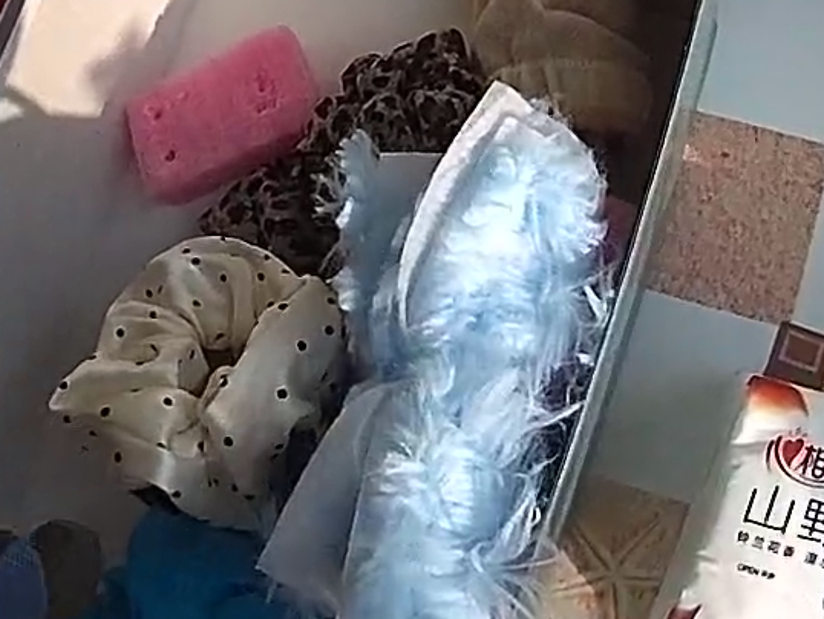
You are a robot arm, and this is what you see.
To put the blue fluffy cloth @ (x=477, y=301) where the pink sponge is, should it go right or left in the photo? Answer: left
If the blue fluffy cloth @ (x=477, y=301) stays put, does the pink sponge need a nudge closer to the camera or farther from the camera to meet it? Answer: closer
Tell me whether the blue fluffy cloth @ (x=477, y=301) needs to go down or up in the image to reach the pink sponge. Answer: up
Left or right: which way does the white dotted scrunchie travel to reach the blue fluffy cloth @ (x=477, y=301) in this shot? Answer: right
vertically in the picture, does the white dotted scrunchie go down or up to reach the pink sponge? Answer: up
